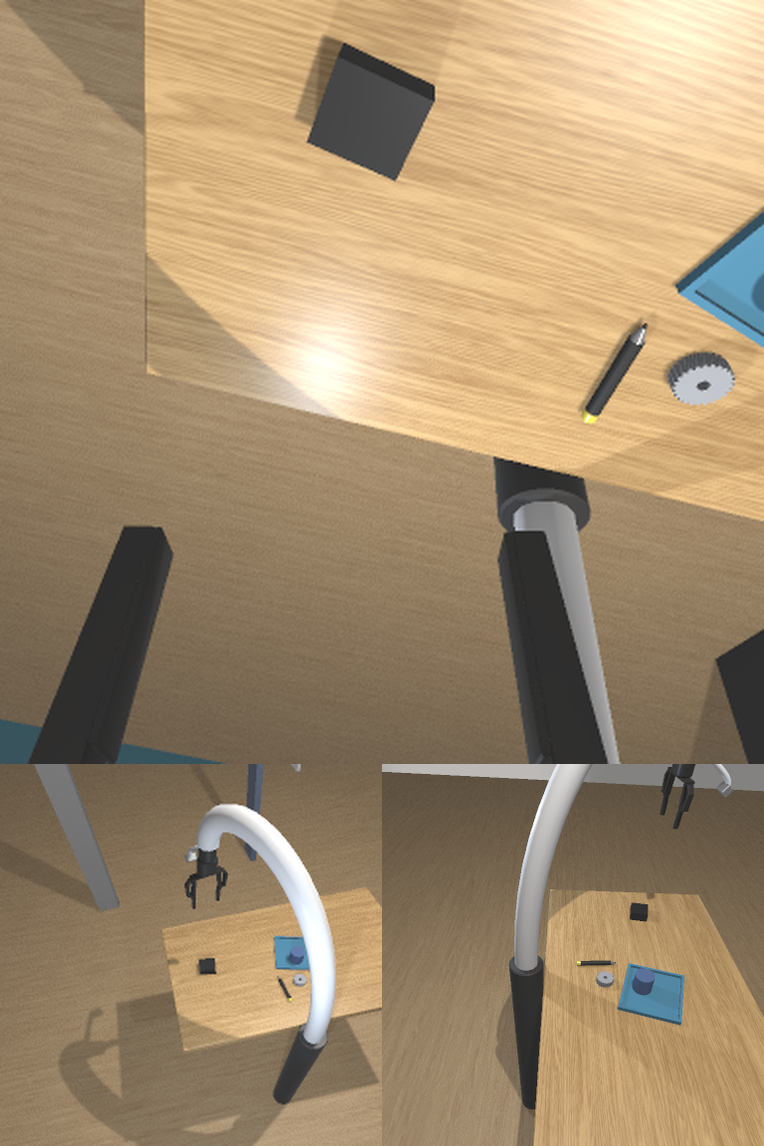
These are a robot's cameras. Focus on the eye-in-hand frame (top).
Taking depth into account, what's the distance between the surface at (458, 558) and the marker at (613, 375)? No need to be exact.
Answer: Approx. 172 cm.
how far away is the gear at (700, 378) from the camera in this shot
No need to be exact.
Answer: Approx. 49 cm.
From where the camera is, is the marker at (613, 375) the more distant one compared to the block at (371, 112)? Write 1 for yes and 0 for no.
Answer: 1
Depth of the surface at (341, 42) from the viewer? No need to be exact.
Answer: Approx. 35 cm.
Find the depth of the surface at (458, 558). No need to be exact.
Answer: Approx. 211 cm.
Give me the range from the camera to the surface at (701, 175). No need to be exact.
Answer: Approx. 39 cm.
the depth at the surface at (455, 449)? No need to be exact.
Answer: Approx. 171 cm.
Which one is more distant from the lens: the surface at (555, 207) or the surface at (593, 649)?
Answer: The surface at (593, 649).
